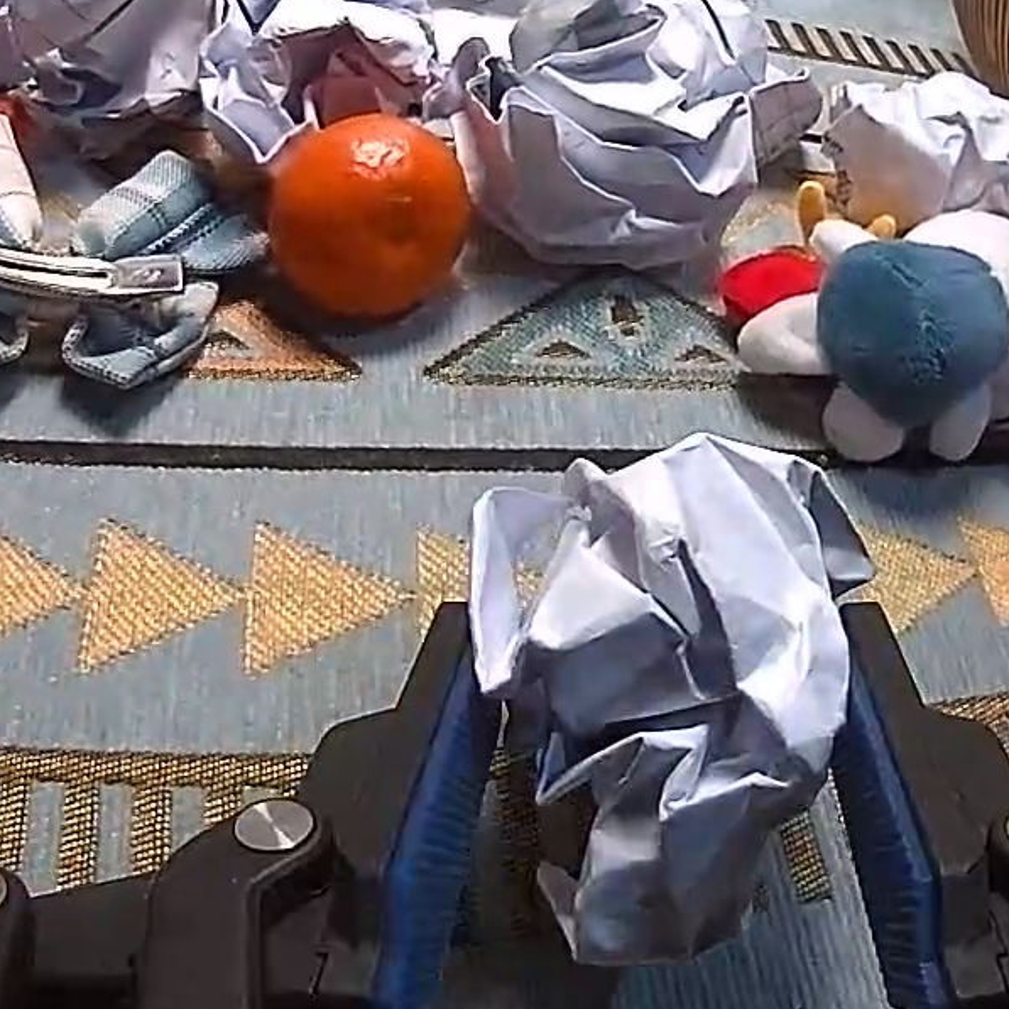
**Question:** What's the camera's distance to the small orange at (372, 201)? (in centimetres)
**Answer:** It's 18.8 cm away.

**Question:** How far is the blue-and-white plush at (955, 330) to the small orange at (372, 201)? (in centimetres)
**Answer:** I get 11.2 cm.

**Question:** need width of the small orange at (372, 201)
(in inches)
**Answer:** Around 1.6 in, I'd say.

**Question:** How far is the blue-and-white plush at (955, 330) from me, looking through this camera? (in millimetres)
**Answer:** Around 191 mm.

